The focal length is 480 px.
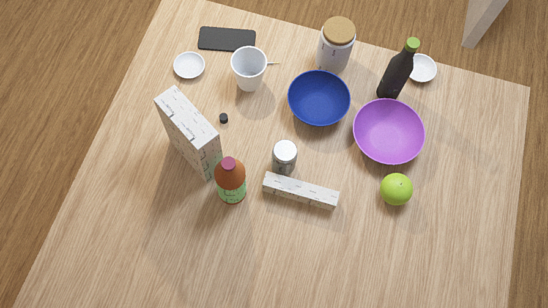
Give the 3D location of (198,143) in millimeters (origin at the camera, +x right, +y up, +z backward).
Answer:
(-155, 22, -977)

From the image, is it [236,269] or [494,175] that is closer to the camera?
[236,269]

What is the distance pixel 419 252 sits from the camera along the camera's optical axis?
1.132 meters

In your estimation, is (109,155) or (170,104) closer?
(170,104)

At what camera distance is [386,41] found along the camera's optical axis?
2.303 meters

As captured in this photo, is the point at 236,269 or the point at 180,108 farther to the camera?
the point at 236,269

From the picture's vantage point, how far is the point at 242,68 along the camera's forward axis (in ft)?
4.185

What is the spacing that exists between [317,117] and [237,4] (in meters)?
1.308

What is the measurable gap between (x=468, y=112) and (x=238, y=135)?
62.2 centimetres

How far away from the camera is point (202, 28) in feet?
4.389

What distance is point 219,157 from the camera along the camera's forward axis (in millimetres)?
1099

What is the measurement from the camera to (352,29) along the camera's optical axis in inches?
46.77

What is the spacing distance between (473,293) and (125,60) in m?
1.765

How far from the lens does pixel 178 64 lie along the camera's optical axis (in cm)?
129.0

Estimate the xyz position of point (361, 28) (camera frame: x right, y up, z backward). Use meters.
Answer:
(0.430, 0.615, -2.328)

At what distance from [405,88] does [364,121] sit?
0.165 metres

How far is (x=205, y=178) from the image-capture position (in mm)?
1135
